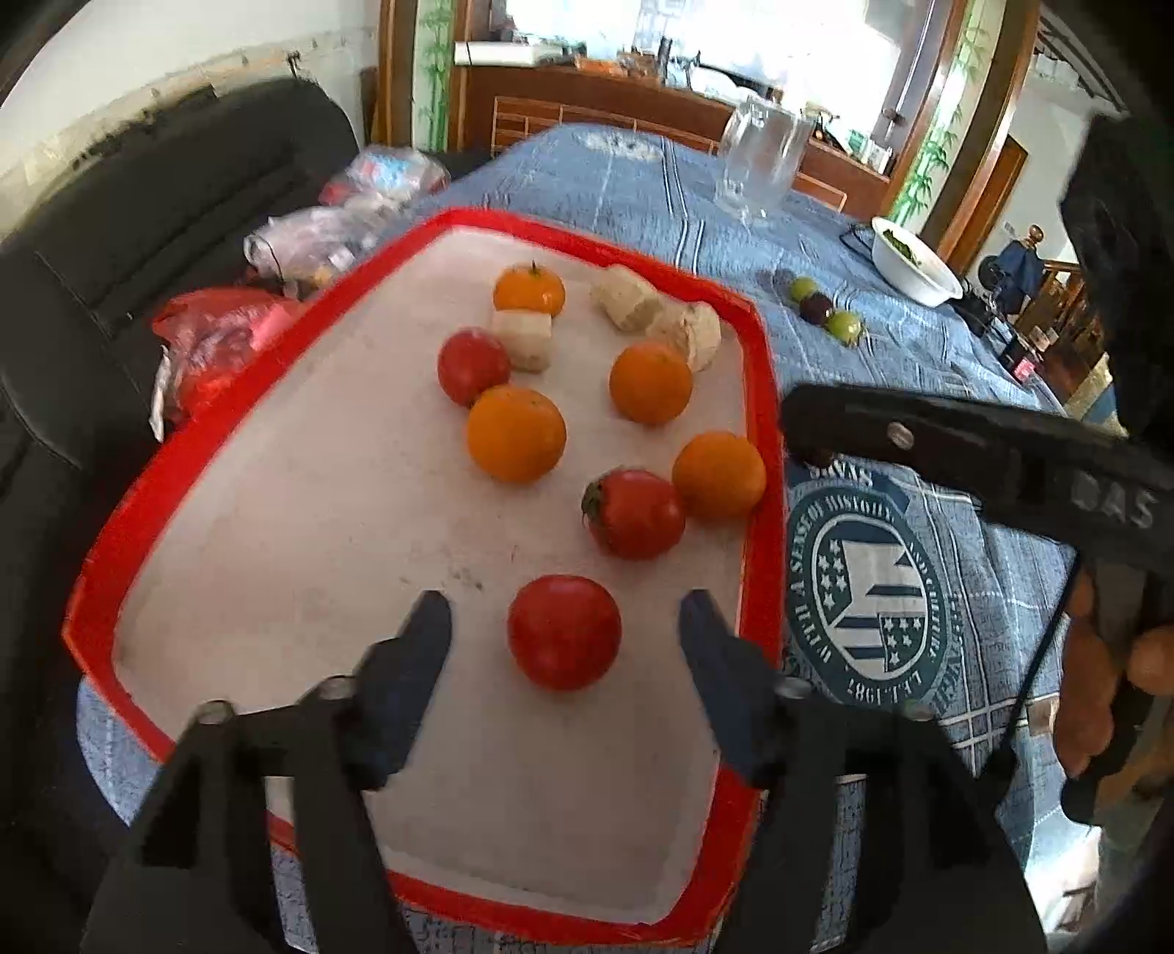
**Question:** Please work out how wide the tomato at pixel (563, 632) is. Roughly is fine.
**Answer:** 0.03 m.

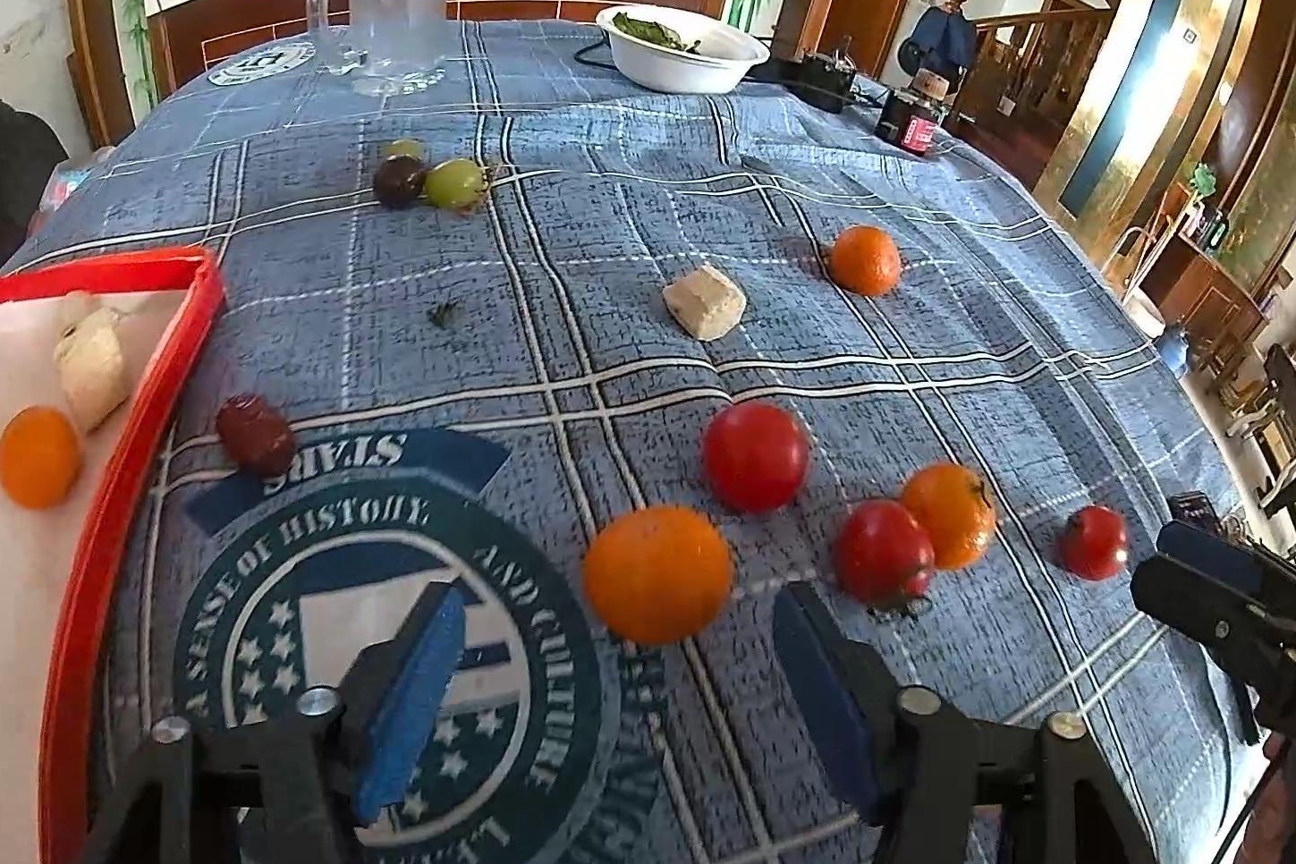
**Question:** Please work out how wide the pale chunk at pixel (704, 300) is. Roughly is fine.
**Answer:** 0.03 m.

